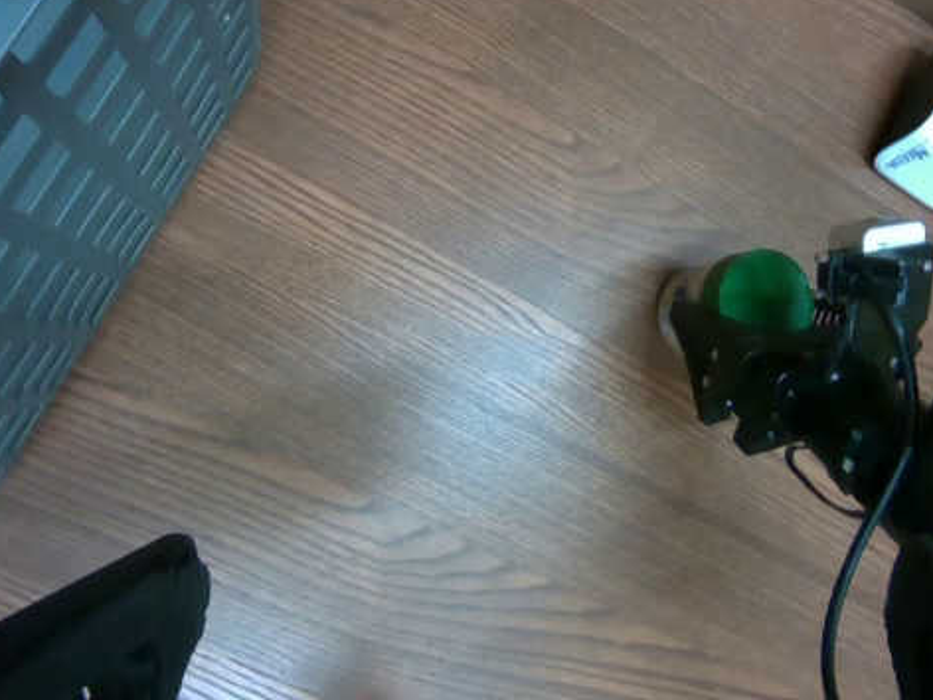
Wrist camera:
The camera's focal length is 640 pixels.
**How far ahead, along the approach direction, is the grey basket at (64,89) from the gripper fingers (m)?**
0.136

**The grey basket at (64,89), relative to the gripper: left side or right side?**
left

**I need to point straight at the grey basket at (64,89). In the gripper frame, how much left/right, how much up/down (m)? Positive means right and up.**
(-0.137, 0.057)

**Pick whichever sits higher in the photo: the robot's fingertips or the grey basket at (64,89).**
the grey basket at (64,89)

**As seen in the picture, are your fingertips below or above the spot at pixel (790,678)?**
above

